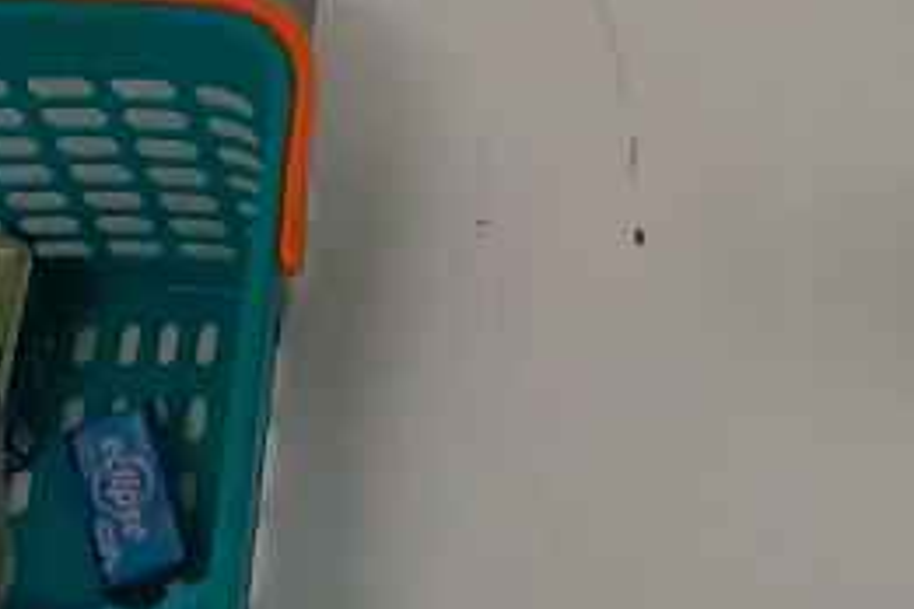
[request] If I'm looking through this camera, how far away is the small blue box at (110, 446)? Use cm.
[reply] I'd estimate 58.4 cm.
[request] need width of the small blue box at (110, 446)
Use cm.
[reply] Approximately 3.5 cm.
